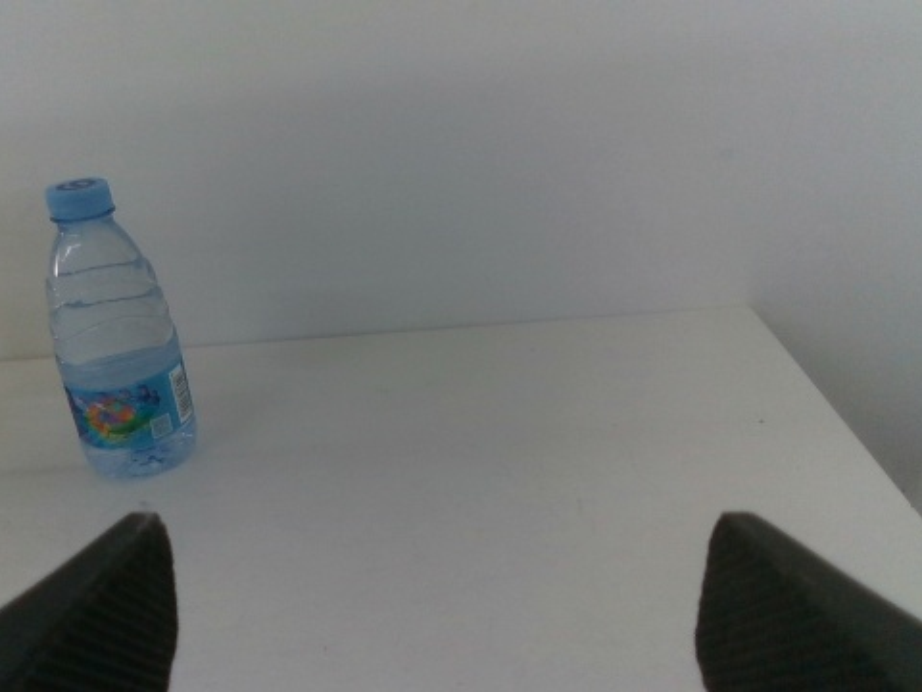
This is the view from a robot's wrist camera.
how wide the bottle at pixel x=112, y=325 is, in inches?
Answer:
about 2.5 in
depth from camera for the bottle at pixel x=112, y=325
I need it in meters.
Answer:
about 0.473 m
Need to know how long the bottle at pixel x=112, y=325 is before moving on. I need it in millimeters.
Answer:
about 169 mm
